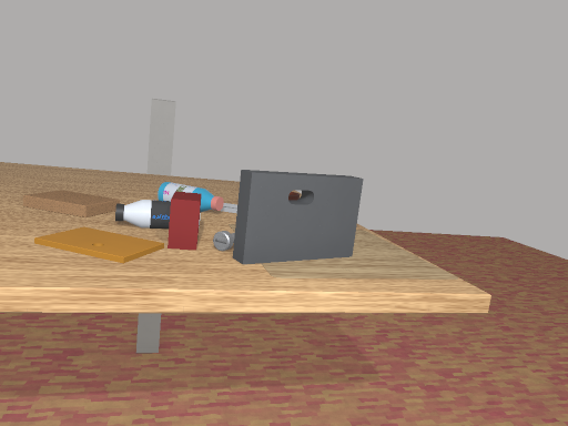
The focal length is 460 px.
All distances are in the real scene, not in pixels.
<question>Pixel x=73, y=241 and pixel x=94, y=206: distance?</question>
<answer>around 21.4 centimeters</answer>
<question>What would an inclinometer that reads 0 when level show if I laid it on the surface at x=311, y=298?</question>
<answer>around 89°</answer>
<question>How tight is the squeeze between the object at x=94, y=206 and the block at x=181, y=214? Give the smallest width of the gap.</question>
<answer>around 18.1 centimeters</answer>
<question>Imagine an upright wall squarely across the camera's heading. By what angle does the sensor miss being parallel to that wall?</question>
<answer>around 10°</answer>
